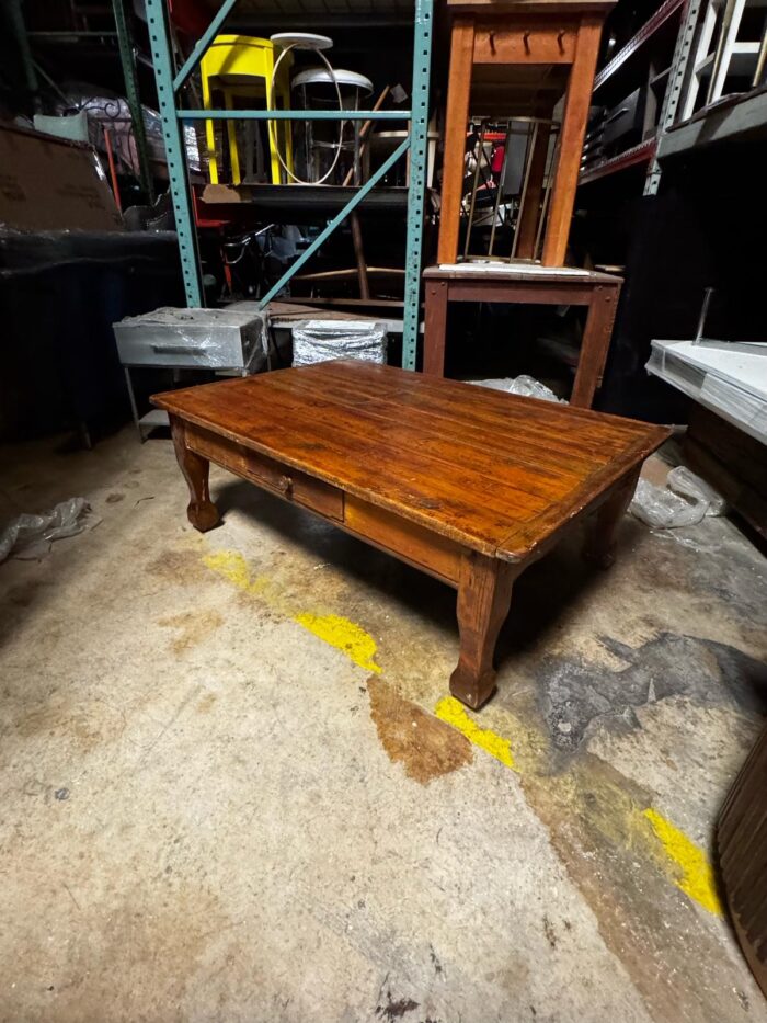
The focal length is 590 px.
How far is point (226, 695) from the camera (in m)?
1.39
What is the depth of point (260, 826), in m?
1.15
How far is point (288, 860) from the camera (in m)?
1.11
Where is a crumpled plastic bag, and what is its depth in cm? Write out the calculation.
Pixel: (676, 501)
Edges: (629, 506), (722, 497)
Span in the image = √((722 - 629)² + (506 - 497)²) = 93 px
Real span ≈ 33.4 cm
Distance = focal length × real span / span in the image = 590 × 33.4 / 93 = 211.9 cm
